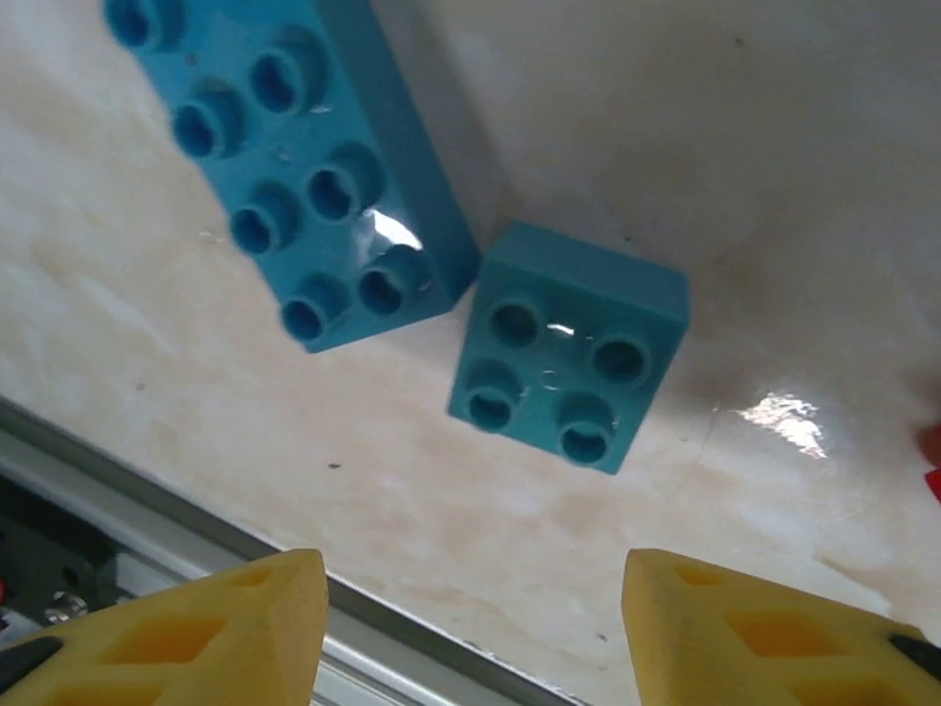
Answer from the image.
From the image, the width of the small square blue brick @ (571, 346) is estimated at 3 cm.
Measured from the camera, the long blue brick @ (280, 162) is 9 cm away.
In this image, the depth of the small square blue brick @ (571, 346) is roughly 9 cm.
